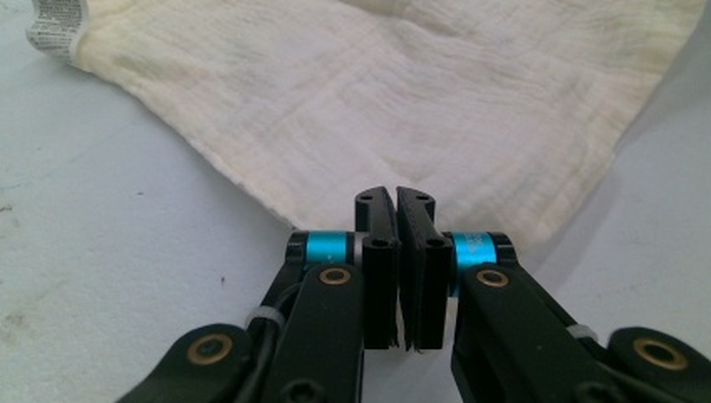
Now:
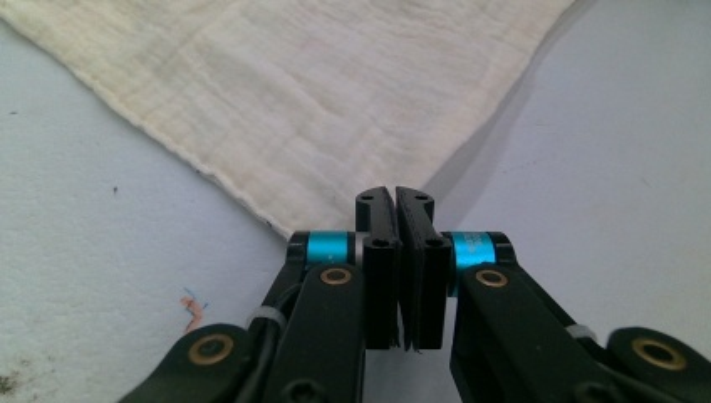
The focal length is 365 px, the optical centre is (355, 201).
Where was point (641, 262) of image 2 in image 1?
out of view
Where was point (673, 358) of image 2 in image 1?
on the gripper
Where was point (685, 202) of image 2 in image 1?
out of view
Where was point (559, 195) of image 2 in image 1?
[672, 326]
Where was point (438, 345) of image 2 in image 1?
on the gripper
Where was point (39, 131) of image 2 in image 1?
[162, 213]
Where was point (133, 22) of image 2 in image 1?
[242, 103]
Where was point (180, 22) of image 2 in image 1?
[284, 105]
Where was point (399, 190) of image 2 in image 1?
on the gripper
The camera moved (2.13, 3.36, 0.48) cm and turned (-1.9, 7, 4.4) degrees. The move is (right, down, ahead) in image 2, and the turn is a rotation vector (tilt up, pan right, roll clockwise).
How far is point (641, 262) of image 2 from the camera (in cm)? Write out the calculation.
Match in image 1: out of view, so can't triangulate
Depth by eye ≈ 12.5 cm
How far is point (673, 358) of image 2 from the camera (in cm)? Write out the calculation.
Match in image 1: it moves with the camera, so can't triangulate
Depth by eye ≈ 5.3 cm
